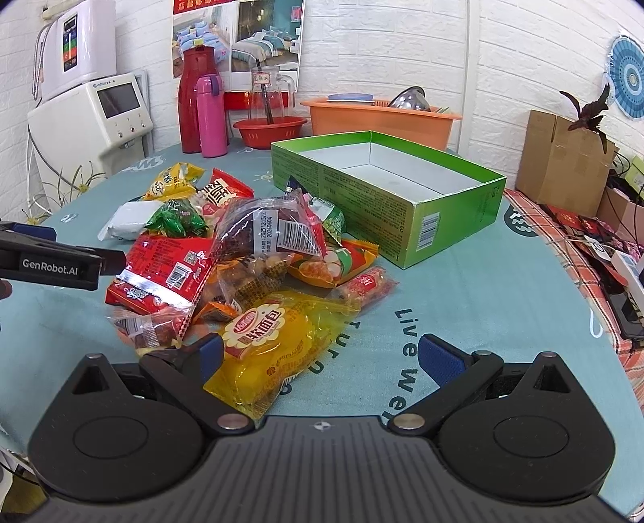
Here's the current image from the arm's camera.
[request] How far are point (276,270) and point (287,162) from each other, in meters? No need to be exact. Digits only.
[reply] 0.22
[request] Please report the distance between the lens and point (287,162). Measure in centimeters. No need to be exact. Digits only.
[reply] 38
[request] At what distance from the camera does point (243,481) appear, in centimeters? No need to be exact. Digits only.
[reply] 4
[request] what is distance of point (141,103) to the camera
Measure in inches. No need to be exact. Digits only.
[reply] 27
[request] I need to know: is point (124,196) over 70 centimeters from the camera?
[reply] nope
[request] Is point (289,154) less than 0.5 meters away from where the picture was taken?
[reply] yep
